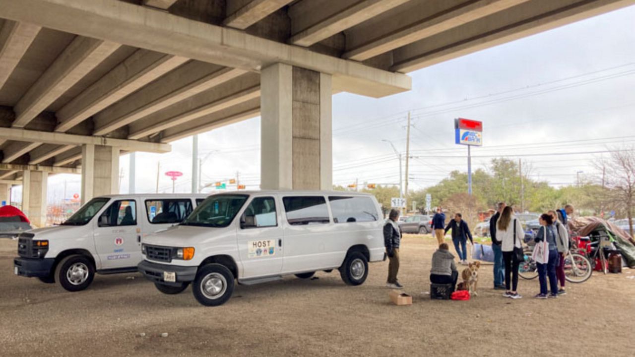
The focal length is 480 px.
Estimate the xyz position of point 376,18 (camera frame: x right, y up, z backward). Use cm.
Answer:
(176, 474, -1419)

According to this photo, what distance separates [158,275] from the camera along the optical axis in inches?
340

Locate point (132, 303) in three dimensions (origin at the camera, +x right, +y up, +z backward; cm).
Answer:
(-354, -239, -914)

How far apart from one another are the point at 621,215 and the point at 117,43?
33.8m

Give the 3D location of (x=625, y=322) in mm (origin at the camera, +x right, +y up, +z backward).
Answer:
(4952, -2315, -7695)

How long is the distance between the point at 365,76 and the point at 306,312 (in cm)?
972

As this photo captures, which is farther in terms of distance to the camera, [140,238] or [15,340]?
[140,238]

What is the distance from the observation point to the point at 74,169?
57.1 metres

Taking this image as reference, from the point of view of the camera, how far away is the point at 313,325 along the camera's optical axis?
292 inches

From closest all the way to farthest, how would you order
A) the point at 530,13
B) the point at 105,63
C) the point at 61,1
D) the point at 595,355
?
1. the point at 595,355
2. the point at 61,1
3. the point at 530,13
4. the point at 105,63

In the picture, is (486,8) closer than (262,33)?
Yes

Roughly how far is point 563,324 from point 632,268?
8.14 metres

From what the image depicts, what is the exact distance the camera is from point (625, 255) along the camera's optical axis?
1389 centimetres

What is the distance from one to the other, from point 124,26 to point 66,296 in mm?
6392

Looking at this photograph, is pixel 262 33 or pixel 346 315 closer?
pixel 346 315

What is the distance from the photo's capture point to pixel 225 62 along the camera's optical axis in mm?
14195

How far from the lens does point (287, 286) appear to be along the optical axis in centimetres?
1100

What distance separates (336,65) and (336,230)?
262 inches

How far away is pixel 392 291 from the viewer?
29.9 feet

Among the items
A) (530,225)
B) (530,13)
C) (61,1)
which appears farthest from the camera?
(530,225)

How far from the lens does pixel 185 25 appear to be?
12.2 m

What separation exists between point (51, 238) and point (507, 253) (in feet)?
31.3

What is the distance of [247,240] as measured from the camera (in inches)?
357
